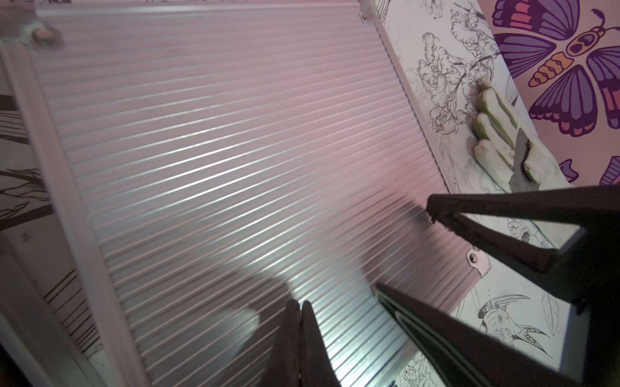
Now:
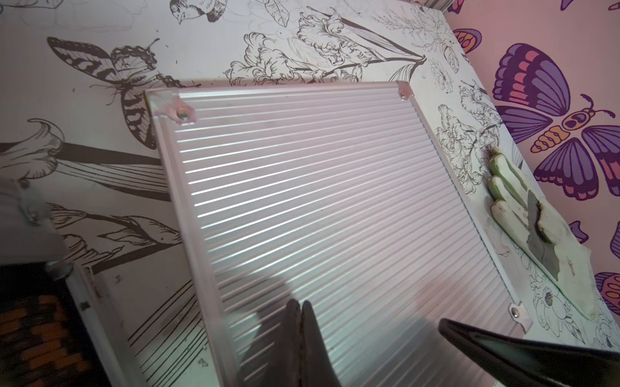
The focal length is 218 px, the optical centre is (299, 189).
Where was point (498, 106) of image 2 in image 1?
[497, 35]
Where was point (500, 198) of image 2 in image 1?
[484, 137]
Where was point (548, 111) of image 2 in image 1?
[553, 35]
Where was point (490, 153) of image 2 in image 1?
[480, 88]
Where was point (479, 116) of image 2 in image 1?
[472, 46]
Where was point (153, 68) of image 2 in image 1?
out of view
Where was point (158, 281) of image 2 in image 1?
hidden
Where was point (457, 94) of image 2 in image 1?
[447, 19]
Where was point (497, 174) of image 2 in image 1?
[484, 111]
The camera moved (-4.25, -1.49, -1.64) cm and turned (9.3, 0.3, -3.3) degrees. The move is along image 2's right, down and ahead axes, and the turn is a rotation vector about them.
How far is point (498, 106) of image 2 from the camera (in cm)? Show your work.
Same point in image 1: (497, 35)
Lens distortion: small, but non-square pixels can throw off triangulation
Depth ≈ 46.5 cm
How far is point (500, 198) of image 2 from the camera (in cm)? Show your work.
Same point in image 1: (484, 137)
Lens distortion: small
With the camera's turn undone = (484, 137) rotated by (-9.3, -0.3, 3.3) degrees = (480, 184)
Disparity in x = 480 − 500 = -20 px
Pixels from centre = 480 − 299 = 181 px
Depth = (focal length × move right − pixels from centre × move ahead) / disparity = (218 × (-4.25) − 181 × (-1.64)) / (-20) = (-926.5 − (-296.84)) / (-20) = -629.66 / (-20) = 31.5 cm
